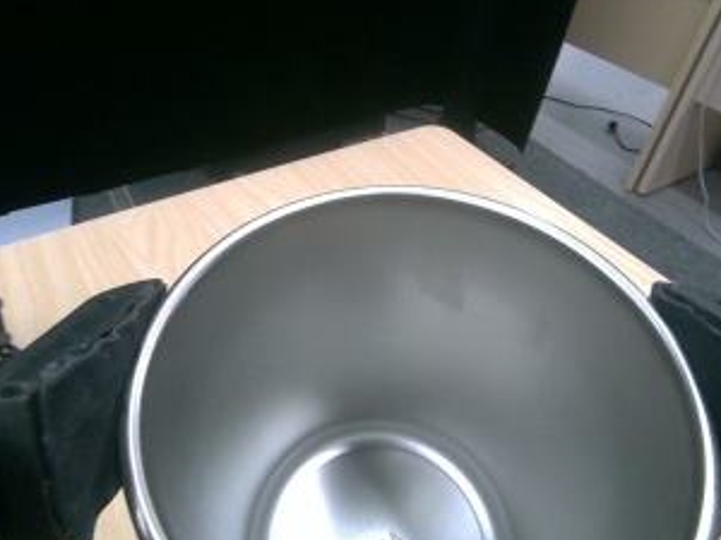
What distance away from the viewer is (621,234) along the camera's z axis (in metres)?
1.489

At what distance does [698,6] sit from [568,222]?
1.237 meters

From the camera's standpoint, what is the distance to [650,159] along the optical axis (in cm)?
154.8

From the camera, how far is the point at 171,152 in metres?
0.949

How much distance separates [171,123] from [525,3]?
2.945 ft

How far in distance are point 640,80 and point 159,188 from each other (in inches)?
80.61

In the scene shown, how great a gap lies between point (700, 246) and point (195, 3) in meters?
1.422

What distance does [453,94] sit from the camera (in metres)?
1.372

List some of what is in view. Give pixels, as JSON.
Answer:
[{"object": "steel cup", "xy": [421, 385]}]

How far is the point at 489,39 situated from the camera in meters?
1.285

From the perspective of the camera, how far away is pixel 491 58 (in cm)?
135.1

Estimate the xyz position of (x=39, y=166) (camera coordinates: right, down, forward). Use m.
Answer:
(-0.523, -0.169, 0.836)

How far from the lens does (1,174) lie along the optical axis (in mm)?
813

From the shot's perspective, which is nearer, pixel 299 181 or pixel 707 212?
pixel 299 181

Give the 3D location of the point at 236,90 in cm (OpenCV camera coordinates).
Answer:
(-22.5, -32.8, 94.1)

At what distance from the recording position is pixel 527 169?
170.5 centimetres

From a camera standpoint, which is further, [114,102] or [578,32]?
[578,32]

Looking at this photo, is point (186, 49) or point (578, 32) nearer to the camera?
point (186, 49)
